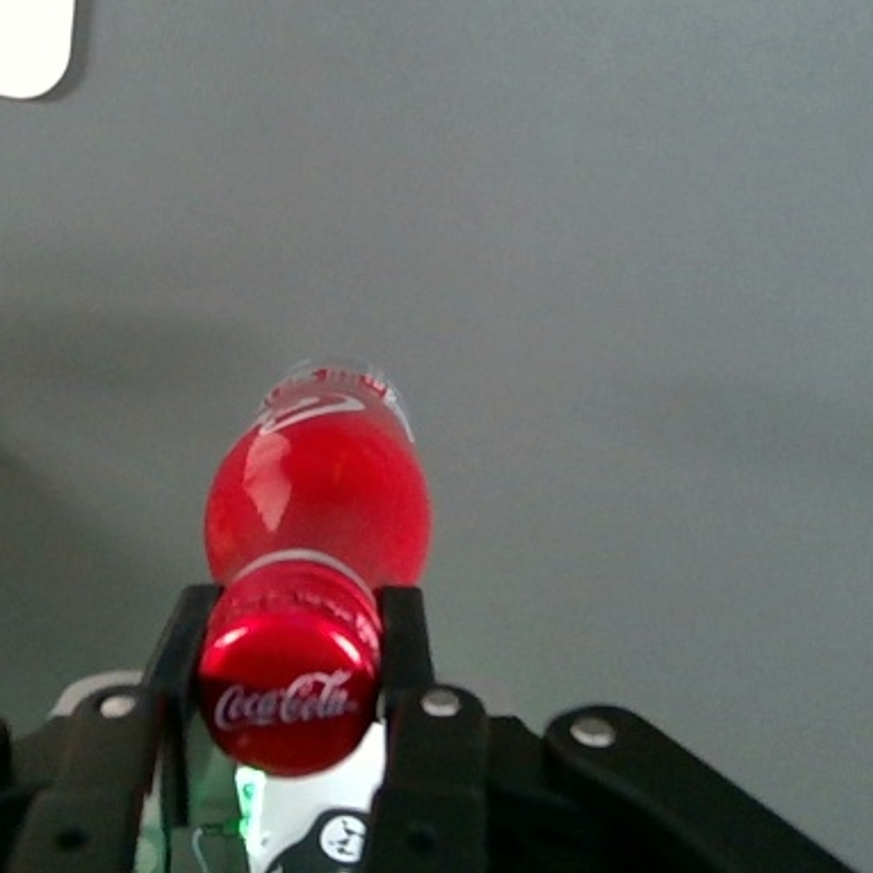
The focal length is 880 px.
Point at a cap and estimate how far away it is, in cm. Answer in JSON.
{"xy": [292, 646], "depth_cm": 12.3}
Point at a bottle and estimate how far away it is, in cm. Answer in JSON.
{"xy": [317, 520], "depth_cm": 16.5}
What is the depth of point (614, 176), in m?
0.582
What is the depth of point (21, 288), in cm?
61.8
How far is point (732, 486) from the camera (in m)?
0.656
